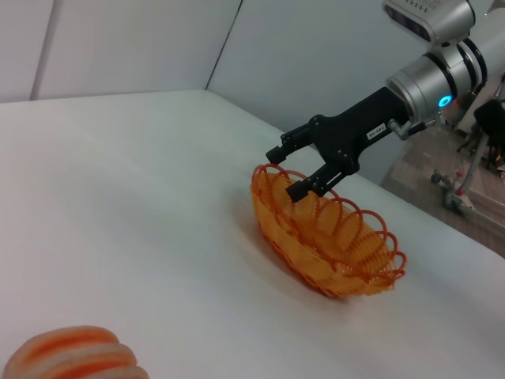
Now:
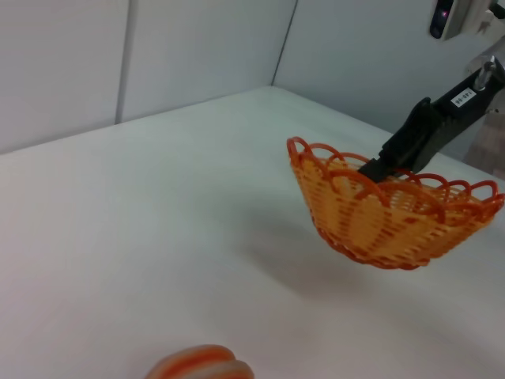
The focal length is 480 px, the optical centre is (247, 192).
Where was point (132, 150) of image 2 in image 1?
[43, 129]
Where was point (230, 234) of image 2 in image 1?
[137, 224]
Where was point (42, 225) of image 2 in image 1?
out of view
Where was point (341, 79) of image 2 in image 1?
[273, 94]
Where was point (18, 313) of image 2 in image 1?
out of view
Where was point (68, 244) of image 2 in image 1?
out of view
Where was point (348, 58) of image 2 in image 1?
[281, 74]
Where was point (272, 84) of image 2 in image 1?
[206, 88]
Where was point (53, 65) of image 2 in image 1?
out of view
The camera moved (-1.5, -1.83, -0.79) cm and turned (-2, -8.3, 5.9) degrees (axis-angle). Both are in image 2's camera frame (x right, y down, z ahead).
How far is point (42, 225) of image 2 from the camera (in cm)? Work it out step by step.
Match in image 1: out of view, so can't triangulate
Depth by eye ≈ 36.2 cm
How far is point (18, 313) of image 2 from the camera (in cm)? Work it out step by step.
Match in image 1: out of view, so can't triangulate
Depth by eye ≈ 28.6 cm
